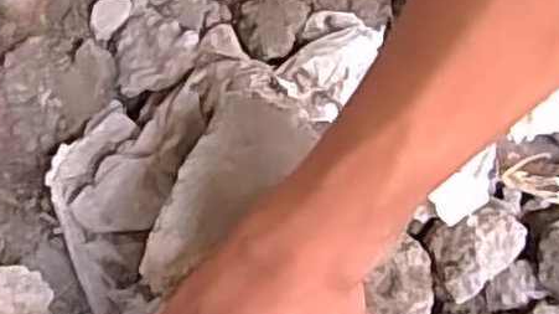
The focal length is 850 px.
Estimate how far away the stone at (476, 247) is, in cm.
44.5
